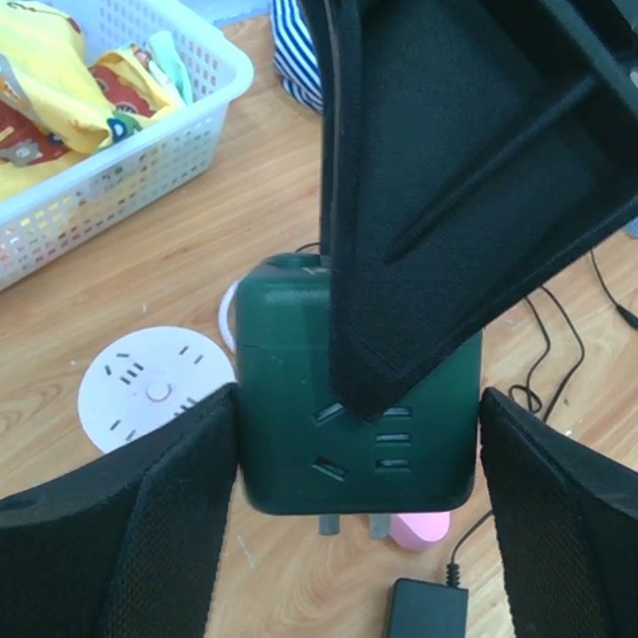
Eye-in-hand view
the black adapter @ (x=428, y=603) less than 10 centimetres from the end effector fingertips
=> No
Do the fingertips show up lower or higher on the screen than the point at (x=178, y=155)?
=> Lower
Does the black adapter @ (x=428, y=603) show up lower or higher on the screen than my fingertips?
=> Lower
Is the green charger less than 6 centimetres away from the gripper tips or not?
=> Yes
